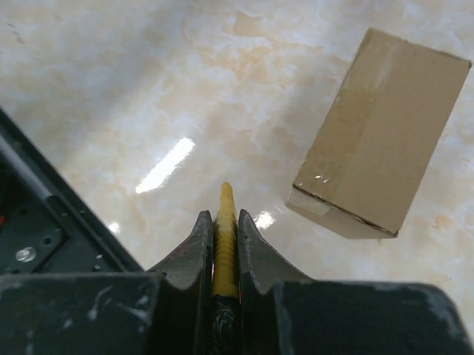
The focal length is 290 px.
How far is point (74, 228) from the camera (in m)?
0.278
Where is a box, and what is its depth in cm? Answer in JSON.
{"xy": [405, 92], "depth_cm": 16.4}
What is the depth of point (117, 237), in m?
0.272
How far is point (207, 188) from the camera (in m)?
0.271
